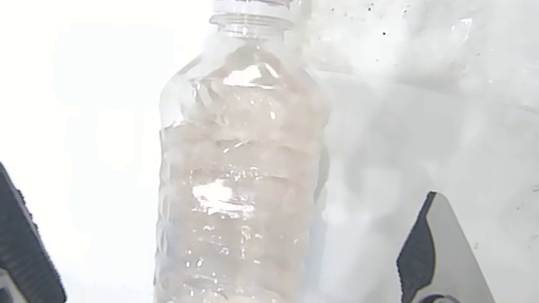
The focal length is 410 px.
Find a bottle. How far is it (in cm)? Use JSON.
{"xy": [244, 116], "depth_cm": 14.0}
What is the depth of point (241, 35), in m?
0.144
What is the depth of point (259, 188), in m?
0.146
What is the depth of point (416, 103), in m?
0.175
